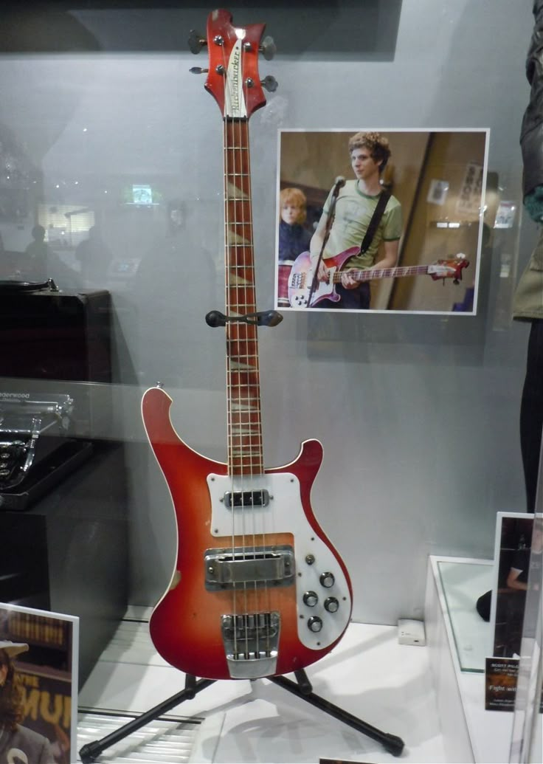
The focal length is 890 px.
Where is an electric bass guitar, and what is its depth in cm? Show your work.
Location: (243, 505)
Endpoints: (220, 9), (252, 675)
Size in pixels = √((252 - 220)² + (675 - 9)²) = 667 px
Real size ≈ 110.8 cm
Depth = focal length · real size / size in pixels = 890 · 110.8 / 667 = 147.8 cm
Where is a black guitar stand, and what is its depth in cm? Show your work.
Location: (201, 684)
Endpoints: (80, 751), (395, 735)
Size in pixels = √((395 - 80)² + (751 - 735)²) = 315 px
Real size ≈ 54.2 cm
Depth = focal length · real size / size in pixels = 890 · 54.2 / 315 = 153.1 cm
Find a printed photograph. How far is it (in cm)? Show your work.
Location: (381, 219)
Endpoints: (277, 230), (496, 210)
Size in pixels = √((496 - 277)² + (230 - 210)²) = 220 px
Real size ≈ 41.2 cm
Depth = focal length · real size / size in pixels = 890 · 41.2 / 220 = 166.7 cm
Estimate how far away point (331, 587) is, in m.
1.48
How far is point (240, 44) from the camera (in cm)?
146.2
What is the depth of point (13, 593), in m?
1.51
